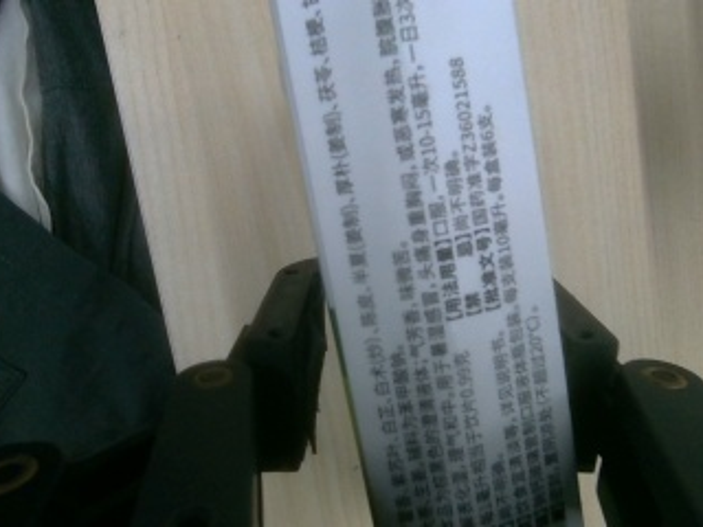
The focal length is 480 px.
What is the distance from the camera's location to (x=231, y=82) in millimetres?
143

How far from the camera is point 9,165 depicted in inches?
8.41

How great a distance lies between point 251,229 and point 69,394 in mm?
163

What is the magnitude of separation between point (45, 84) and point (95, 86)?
0.81 inches

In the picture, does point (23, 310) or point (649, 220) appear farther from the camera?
point (23, 310)

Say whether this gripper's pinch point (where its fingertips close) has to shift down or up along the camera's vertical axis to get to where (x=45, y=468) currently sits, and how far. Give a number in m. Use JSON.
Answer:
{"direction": "down", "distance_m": 0.019}

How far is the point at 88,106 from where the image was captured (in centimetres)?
22.6

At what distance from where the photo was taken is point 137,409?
25.5 cm

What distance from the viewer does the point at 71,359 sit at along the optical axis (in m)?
0.237

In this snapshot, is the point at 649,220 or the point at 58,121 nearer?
the point at 649,220

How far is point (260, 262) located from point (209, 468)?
0.326 feet

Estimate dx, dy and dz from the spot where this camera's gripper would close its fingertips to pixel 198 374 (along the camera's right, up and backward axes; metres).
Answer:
(-0.035, -0.011, 0.038)

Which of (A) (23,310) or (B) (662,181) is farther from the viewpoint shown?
(A) (23,310)

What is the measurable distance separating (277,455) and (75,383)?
208mm

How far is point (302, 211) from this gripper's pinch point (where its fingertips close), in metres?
0.052

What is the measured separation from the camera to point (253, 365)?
0.077m

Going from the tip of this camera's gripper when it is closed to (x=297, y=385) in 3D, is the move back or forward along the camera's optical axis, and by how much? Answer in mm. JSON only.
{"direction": "back", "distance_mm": 33}

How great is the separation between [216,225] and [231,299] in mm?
24

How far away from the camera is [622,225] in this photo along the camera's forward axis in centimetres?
15.6

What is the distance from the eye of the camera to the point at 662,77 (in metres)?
0.150

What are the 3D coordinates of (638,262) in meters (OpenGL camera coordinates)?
(0.097, 0.000, -0.158)

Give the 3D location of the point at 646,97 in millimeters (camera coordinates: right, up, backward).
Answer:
(95, 53, -150)

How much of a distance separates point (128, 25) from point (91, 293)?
13.7cm

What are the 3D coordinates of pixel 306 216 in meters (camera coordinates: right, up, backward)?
(-0.014, 0.015, -0.150)

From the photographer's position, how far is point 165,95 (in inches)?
5.62
